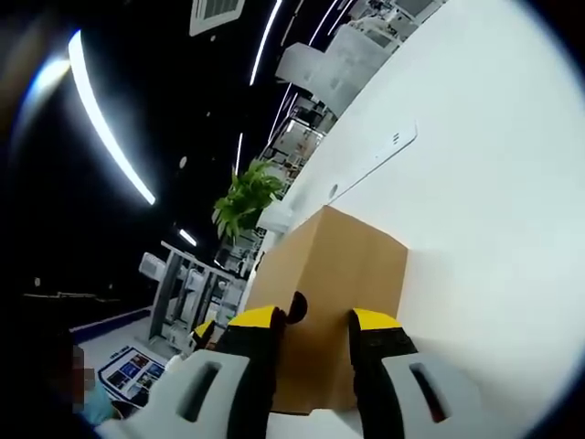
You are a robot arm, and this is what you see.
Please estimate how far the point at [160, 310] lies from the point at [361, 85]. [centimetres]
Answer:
About 339.9 centimetres, straight-line.
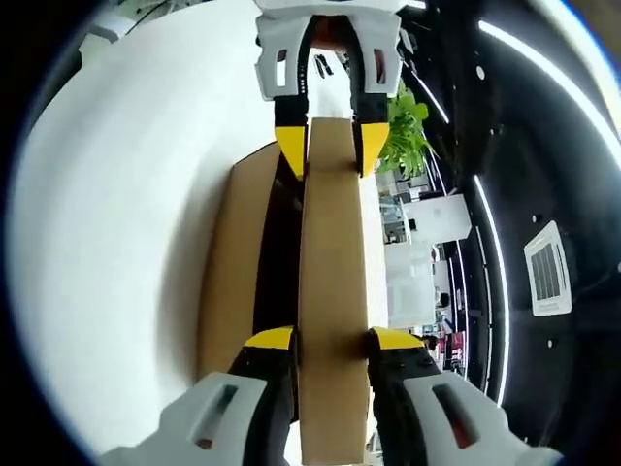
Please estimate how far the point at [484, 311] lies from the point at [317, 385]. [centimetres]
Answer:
About 584.5 centimetres, straight-line.
